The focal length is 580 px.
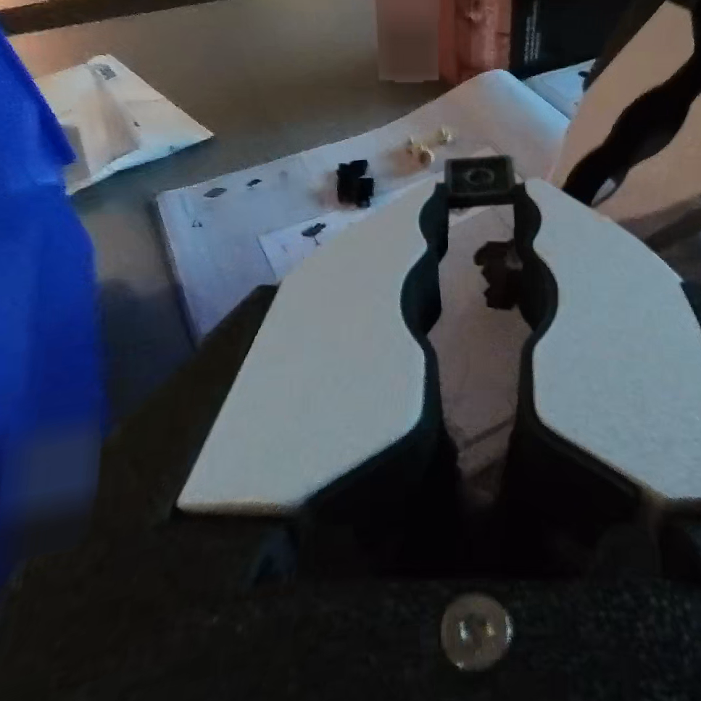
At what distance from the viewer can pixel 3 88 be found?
0.18m

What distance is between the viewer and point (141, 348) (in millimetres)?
228

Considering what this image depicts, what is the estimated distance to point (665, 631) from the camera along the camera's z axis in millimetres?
51

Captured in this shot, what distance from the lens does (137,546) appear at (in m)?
0.07

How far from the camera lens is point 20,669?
6.6 cm

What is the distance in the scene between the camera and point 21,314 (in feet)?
0.49

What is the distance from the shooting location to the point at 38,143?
20.6cm
